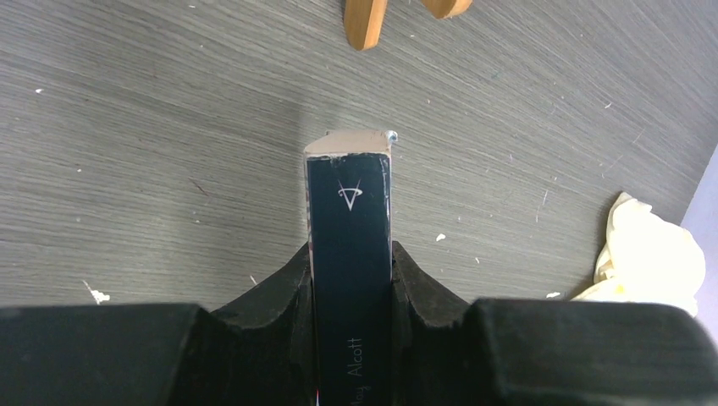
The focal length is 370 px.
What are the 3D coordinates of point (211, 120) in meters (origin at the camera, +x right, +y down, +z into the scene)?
(-0.097, -0.056, 0.239)

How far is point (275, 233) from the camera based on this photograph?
0.281 meters

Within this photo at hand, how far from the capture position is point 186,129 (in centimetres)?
23.4

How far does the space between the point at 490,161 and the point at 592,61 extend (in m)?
0.173

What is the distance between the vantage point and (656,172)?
0.530 metres

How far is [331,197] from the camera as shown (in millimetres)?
101

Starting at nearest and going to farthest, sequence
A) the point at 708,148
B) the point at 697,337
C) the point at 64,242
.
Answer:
the point at 697,337 → the point at 64,242 → the point at 708,148

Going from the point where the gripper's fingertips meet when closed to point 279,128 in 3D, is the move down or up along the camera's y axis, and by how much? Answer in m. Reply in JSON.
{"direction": "up", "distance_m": 0.072}

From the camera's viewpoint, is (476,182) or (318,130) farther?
(476,182)

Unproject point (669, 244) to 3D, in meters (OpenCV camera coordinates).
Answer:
(0.440, 0.056, 0.513)

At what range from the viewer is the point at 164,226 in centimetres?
24.3

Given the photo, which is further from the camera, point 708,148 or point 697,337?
point 708,148

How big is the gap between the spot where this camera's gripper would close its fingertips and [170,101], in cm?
16.0

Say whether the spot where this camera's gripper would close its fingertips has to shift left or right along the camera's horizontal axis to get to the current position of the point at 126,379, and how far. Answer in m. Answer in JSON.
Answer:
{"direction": "left", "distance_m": 0.017}

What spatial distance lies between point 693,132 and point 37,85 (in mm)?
766

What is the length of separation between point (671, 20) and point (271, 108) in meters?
0.512

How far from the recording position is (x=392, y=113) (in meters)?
0.301

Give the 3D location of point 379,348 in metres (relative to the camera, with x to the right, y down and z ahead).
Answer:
(0.006, 0.043, 0.110)

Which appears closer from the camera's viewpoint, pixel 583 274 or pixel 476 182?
pixel 476 182

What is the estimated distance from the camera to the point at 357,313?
0.352ft

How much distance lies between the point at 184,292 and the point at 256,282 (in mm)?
52

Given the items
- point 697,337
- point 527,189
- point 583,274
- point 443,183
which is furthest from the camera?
point 583,274

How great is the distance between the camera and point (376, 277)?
10.6cm

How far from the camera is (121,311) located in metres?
0.034

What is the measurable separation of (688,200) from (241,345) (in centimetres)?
79.5

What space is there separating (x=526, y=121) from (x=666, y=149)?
31.4 cm

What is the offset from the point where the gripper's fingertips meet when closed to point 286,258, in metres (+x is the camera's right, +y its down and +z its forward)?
(-0.055, 0.024, 0.142)
